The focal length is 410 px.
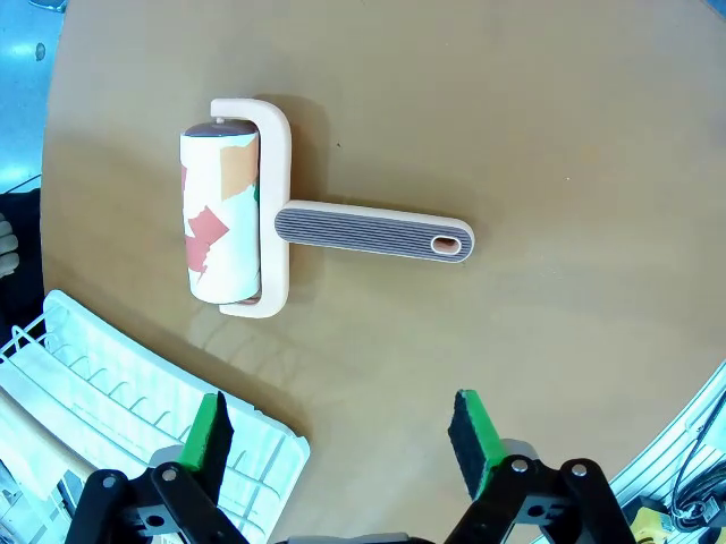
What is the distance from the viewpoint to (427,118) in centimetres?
20.9

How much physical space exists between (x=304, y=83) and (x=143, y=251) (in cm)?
19.3

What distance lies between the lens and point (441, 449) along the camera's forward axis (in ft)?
1.07

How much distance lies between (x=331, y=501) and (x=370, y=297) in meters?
0.27

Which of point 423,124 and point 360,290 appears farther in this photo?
point 360,290

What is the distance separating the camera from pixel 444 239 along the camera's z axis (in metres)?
0.22

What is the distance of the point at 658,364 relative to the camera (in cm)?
23.9

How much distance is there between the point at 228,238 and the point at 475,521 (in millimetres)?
187

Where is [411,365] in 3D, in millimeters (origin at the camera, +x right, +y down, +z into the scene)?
(34, 61, 289)

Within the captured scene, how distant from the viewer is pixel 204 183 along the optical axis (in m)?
0.20

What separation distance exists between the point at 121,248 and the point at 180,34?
186 mm

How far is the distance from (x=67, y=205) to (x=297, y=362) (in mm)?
256

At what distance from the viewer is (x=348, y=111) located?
0.22 metres

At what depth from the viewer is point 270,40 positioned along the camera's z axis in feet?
0.68

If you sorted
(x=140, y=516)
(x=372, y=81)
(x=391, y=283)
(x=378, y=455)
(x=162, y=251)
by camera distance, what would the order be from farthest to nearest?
(x=378, y=455) > (x=162, y=251) > (x=391, y=283) > (x=372, y=81) > (x=140, y=516)

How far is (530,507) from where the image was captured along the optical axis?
0.09 meters

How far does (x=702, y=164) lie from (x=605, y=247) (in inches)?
3.25

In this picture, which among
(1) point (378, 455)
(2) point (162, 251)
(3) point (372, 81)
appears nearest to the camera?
(3) point (372, 81)

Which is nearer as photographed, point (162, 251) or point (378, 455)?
point (162, 251)

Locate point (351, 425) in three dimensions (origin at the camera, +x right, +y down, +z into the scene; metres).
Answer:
(-0.011, 0.124, 0.336)

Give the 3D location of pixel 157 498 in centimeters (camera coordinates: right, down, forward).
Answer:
(-5.2, 5.5, 8.4)

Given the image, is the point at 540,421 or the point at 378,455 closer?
the point at 540,421

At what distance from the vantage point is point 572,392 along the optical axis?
0.875ft
